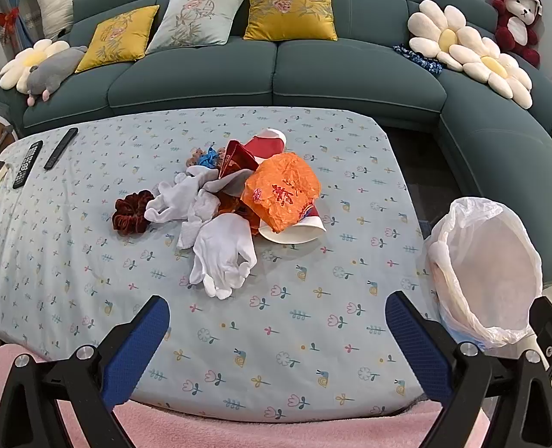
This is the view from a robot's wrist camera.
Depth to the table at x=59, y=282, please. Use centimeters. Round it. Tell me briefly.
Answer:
Its depth is about 31 centimeters.
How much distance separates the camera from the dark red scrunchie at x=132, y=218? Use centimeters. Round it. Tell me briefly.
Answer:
Around 36 centimeters.
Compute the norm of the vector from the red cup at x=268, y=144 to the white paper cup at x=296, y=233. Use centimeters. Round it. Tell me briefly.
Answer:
Around 17 centimeters, point to point.
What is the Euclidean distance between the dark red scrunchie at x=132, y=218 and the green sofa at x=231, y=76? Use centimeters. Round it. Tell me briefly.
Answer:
roughly 73 centimeters
